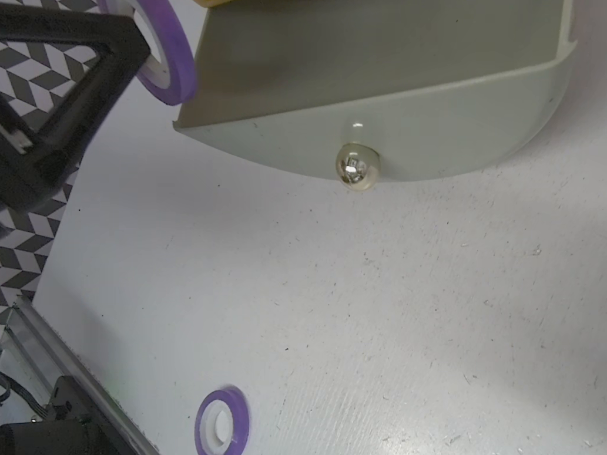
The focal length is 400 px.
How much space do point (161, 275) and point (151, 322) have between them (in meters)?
0.041

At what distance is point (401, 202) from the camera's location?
0.244m

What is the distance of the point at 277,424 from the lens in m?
0.267

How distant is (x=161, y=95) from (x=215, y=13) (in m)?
0.084

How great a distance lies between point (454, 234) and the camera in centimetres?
21.4

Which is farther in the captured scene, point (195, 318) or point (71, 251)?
point (71, 251)

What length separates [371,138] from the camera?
18.7 cm

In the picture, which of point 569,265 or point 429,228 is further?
point 429,228

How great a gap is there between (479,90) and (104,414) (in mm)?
424

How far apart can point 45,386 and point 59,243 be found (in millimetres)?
160

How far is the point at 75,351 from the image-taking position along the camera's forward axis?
1.569ft

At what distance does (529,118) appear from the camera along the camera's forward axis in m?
0.140

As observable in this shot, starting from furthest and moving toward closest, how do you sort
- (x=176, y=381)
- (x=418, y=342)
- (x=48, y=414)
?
(x=48, y=414) → (x=176, y=381) → (x=418, y=342)

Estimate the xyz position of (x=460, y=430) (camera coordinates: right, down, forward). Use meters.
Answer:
(0.081, 0.100, 0.185)

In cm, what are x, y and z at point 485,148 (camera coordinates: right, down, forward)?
(8.2, -3.3, 16.6)

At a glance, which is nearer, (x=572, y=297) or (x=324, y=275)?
(x=572, y=297)

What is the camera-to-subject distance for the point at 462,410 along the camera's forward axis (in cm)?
18.7

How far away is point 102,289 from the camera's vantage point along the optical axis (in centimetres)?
47.4

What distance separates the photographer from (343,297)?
256 mm

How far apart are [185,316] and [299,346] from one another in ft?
0.433

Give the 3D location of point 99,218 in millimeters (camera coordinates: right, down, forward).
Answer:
(-221, -5, 521)

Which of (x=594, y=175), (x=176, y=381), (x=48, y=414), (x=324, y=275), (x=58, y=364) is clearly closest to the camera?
(x=594, y=175)

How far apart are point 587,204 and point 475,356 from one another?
0.093 m
